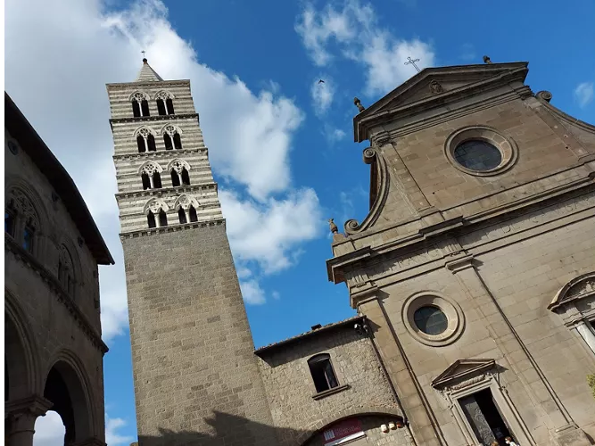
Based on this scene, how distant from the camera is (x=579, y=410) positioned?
1293 centimetres

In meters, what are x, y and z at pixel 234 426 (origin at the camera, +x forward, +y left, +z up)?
(15.40, 2.10, -6.77)

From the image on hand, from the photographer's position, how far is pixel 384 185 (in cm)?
1842

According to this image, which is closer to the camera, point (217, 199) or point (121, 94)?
point (217, 199)

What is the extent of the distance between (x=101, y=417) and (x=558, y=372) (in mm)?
13922

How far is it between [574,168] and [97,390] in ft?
59.7

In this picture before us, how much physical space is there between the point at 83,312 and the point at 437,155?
555 inches

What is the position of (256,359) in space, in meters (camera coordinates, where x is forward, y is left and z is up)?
(16.95, 1.50, -4.97)

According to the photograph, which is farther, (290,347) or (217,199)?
(217,199)

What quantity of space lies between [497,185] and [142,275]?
577 inches

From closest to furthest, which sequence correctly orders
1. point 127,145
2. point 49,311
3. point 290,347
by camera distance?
point 49,311 < point 290,347 < point 127,145

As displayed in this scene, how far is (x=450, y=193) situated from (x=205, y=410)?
11.9 metres

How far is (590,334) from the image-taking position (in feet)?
45.2

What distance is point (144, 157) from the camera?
80.0 ft

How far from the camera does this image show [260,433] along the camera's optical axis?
1521 centimetres

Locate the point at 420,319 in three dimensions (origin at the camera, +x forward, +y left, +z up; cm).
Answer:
(1537, -410, -322)

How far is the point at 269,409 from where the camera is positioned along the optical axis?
1566 cm

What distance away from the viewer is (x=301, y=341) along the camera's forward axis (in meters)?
16.4

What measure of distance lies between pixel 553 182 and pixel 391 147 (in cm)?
621

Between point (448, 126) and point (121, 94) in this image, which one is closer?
point (448, 126)

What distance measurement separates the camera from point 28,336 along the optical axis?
9792mm

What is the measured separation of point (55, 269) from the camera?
12.9 m

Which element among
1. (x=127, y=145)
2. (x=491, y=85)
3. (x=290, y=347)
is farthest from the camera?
(x=127, y=145)
